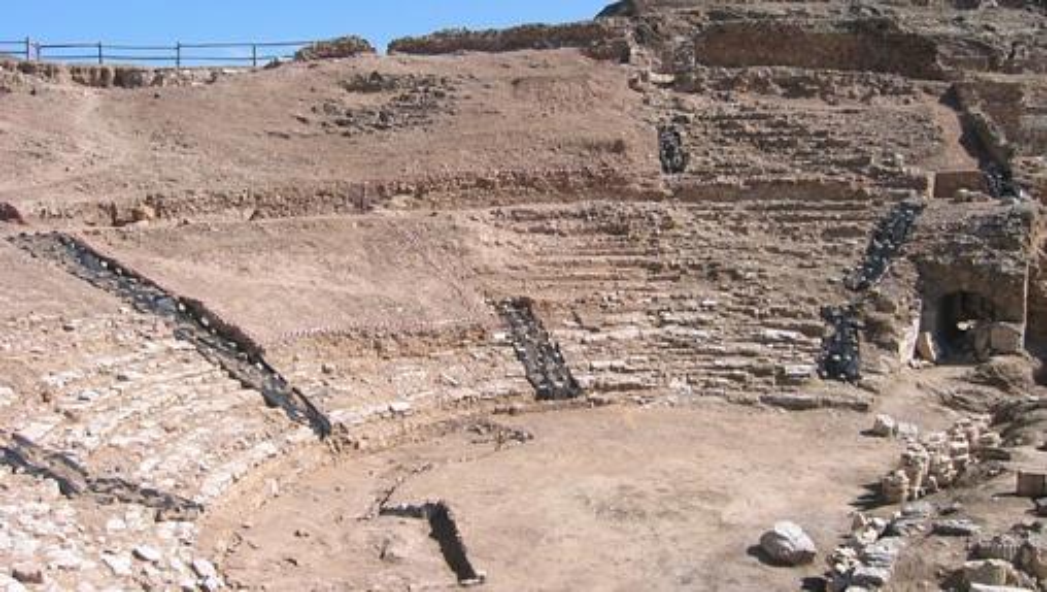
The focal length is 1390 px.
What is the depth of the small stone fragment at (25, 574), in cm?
1244.9
